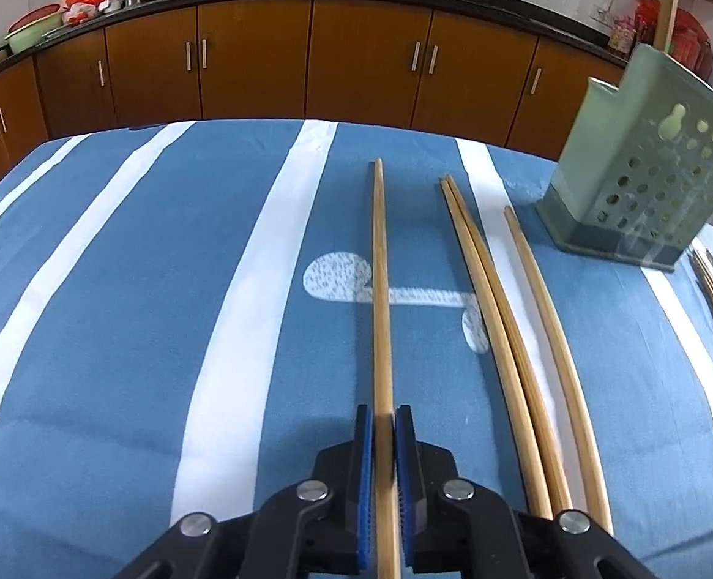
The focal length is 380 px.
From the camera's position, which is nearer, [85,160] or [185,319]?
[185,319]

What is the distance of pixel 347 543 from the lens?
0.189 feet

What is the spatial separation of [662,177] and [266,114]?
1.304 meters

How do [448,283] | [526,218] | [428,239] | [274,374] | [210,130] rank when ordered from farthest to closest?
[210,130] > [526,218] > [428,239] > [448,283] > [274,374]

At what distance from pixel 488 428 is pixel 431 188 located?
168mm

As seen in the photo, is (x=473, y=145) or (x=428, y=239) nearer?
(x=428, y=239)

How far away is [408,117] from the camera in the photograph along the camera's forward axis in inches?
49.28

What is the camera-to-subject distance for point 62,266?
0.559 feet

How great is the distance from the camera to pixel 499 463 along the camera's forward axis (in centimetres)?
12.0

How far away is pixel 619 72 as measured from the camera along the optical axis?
1009mm

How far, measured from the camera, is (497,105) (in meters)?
1.199

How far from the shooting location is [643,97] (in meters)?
0.133

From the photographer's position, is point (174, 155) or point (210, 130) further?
point (210, 130)

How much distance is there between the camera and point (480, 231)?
8.62 inches

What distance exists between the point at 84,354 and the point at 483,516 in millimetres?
166

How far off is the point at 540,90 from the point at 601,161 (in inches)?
50.57

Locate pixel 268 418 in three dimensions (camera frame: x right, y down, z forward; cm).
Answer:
(-3.2, 4.6, 12.7)

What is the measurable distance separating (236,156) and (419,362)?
202 mm

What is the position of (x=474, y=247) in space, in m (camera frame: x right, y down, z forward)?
(0.064, -0.024, 0.199)

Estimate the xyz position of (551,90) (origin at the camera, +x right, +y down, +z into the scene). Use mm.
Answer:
(703, -764, 1125)

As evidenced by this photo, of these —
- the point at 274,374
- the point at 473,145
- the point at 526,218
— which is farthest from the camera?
the point at 473,145

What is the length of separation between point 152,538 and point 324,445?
0.231 ft

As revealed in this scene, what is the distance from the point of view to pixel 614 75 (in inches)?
40.33
